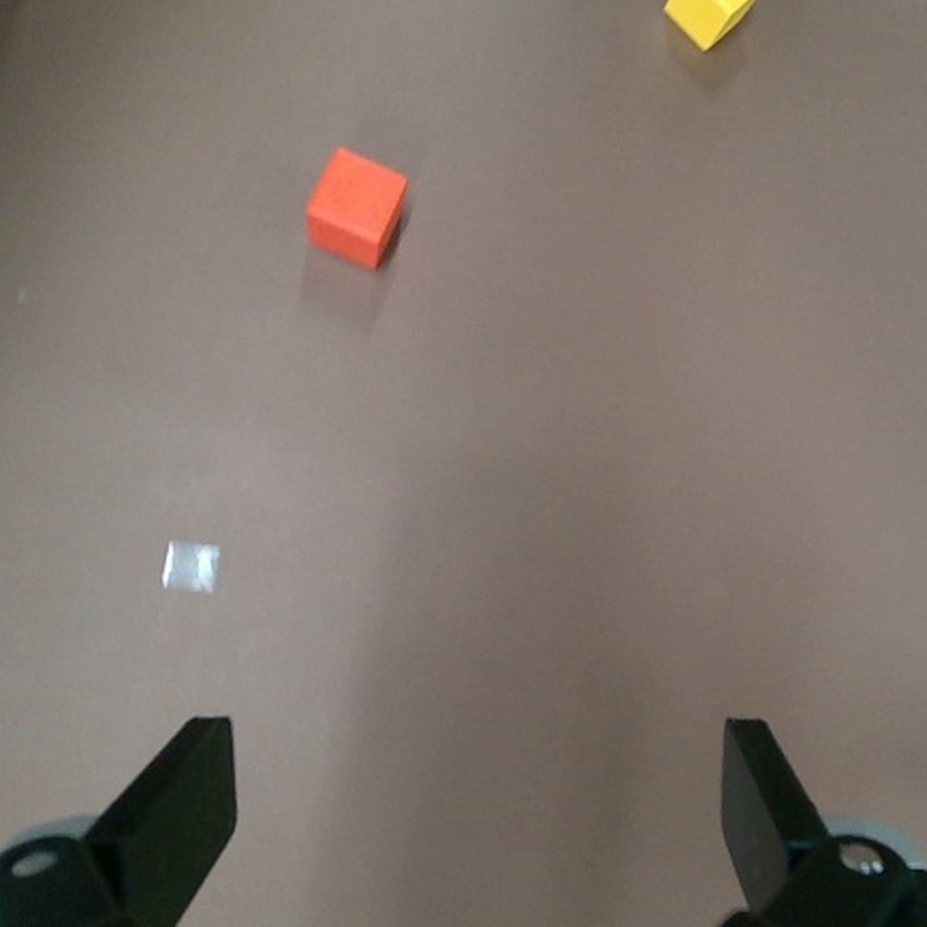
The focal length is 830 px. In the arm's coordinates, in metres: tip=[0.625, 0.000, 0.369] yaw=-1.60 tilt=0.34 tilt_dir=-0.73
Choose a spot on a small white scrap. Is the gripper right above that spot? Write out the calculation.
Small white scrap: pixel (193, 562)
Going straight down, the gripper lands at: (390, 620)
Gap right in the picture: about -0.120 m
Gap up in the picture: about 0.039 m
Picture right, in the arm's axes = (cos(yaw), sin(yaw)) = (cos(-1.60), sin(-1.60)) = (-0.029, -1.000)
Picture up, in the arm's axes = (-sin(yaw), cos(yaw)) = (1.000, -0.029)
Move = gap right * picture right + gap up * picture up = -0.120 * (-0.029, -1.000) + 0.039 * (1.000, -0.029) = (0.042, 0.119) m
Target = tip + move = (0.625, 0.000) + (0.042, 0.119) = (0.667, 0.119) m
Length of the move = sqrt(0.042^2 + 0.119^2) = 0.126 m
Lined up (within 0.02 m)? 0.126 >= 0.02, so no
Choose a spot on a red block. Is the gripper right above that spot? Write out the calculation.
Red block: pixel (359, 195)
Going straight down, the gripper lands at: (390, 620)
Gap right in the picture: about -0.024 m
Gap up in the picture: about 0.266 m
Picture right, in the arm's axes = (cos(yaw), sin(yaw)) = (cos(-1.60), sin(-1.60)) = (-0.029, -1.000)
Picture up, in the arm's axes = (-sin(yaw), cos(yaw)) = (1.000, -0.029)
Move = gap right * picture right + gap up * picture up = -0.024 * (-0.029, -1.000) + 0.266 * (1.000, -0.029) = (0.267, 0.016) m
Target = tip + move = (0.625, 0.000) + (0.267, 0.016) = (0.892, 0.016) m
Length of the move = sqrt(0.267^2 + 0.016^2) = 0.267 m
Lined up (within 0.02 m)? 0.267 >= 0.02, so no
